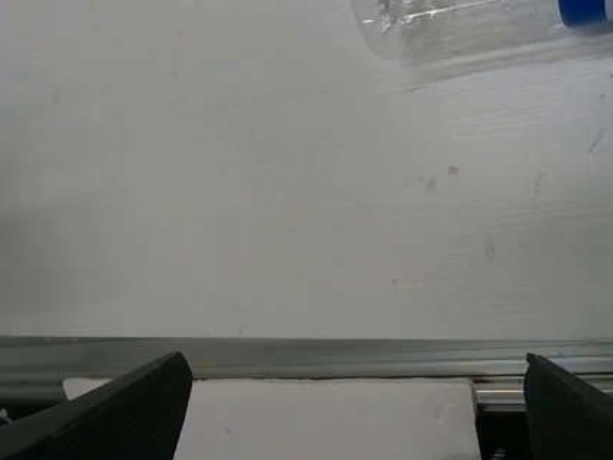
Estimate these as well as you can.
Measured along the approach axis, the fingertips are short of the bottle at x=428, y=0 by 24.2 centimetres.
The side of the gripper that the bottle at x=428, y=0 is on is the right.
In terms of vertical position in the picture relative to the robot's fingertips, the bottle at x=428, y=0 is further up.
